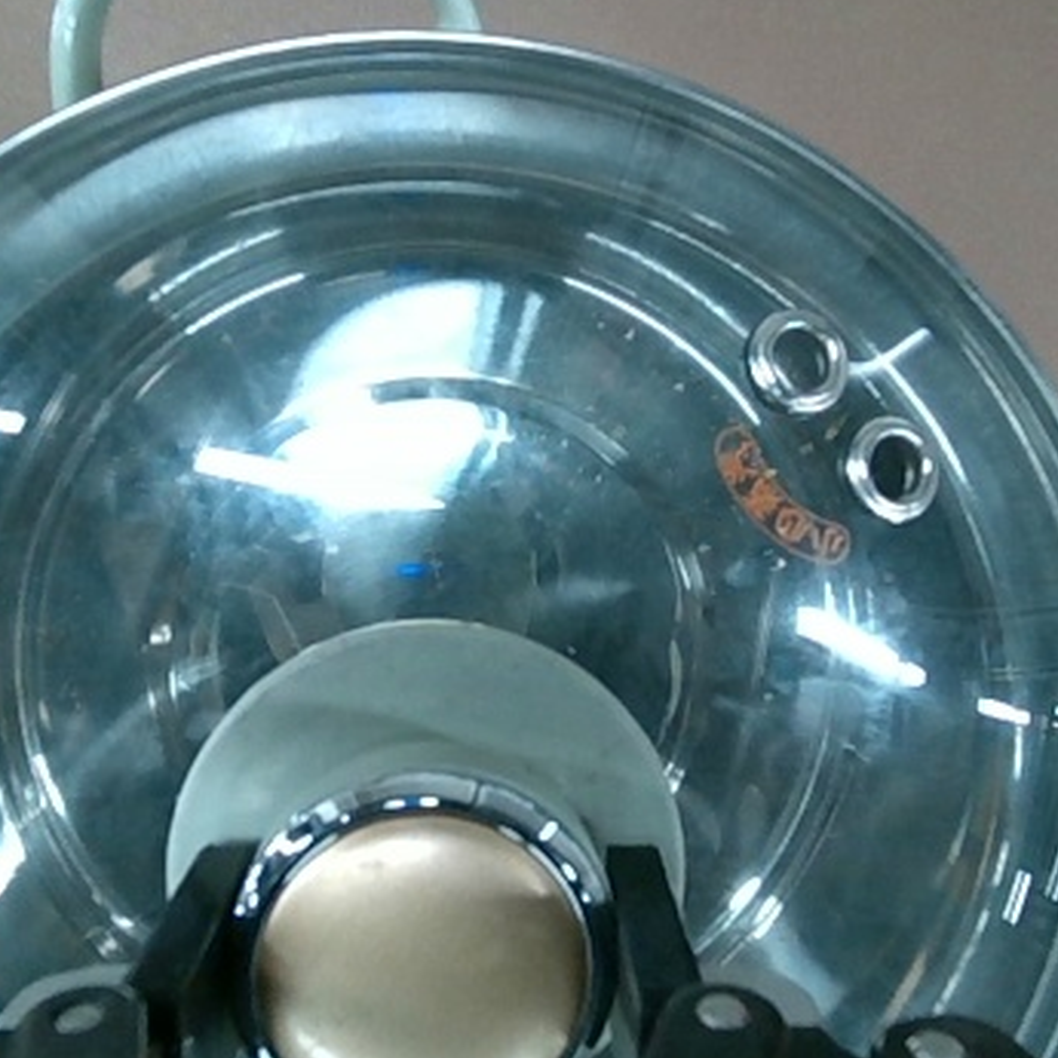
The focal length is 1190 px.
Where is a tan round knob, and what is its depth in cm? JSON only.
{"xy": [421, 955], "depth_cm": 13.7}
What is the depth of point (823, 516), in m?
0.198
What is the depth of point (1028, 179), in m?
0.337
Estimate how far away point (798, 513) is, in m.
0.198
